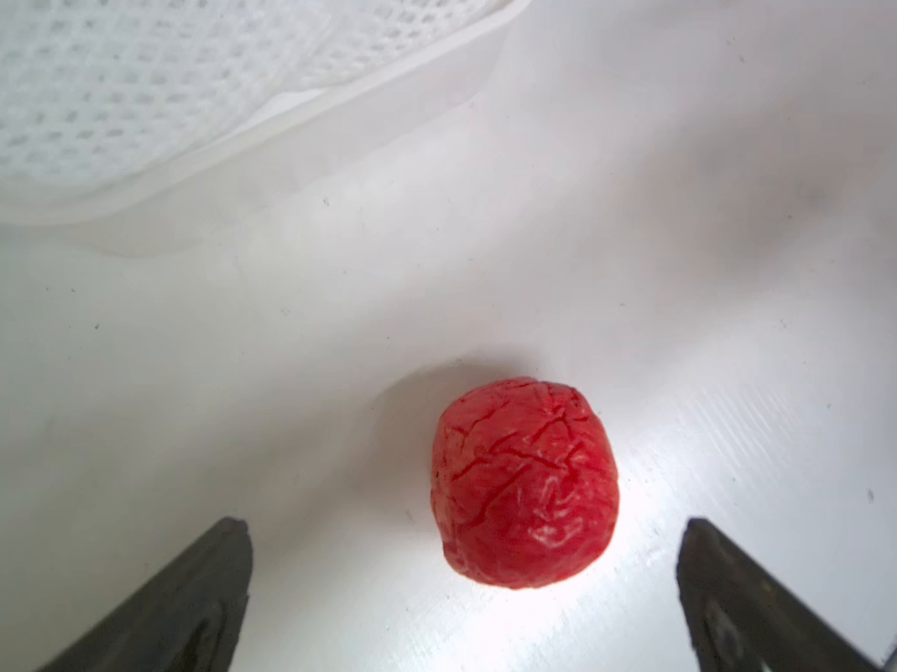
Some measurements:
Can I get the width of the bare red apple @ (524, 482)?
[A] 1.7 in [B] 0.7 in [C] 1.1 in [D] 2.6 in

[D]

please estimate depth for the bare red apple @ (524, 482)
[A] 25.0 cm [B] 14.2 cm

[B]

